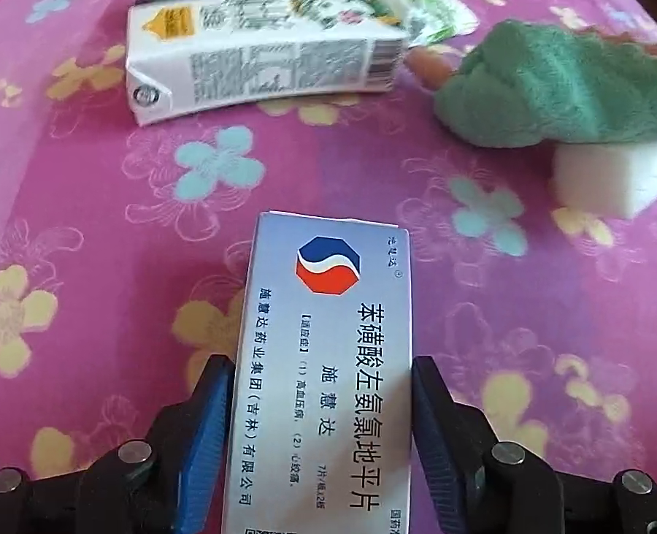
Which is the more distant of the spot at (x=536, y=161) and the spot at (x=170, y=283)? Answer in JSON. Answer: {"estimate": "spot at (x=536, y=161)"}
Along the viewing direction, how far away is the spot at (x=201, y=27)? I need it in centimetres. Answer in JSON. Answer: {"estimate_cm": 15.7}
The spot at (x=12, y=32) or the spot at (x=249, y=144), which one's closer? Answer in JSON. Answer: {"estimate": "spot at (x=249, y=144)"}
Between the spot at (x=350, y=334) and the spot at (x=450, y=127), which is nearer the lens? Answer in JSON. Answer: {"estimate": "spot at (x=350, y=334)"}
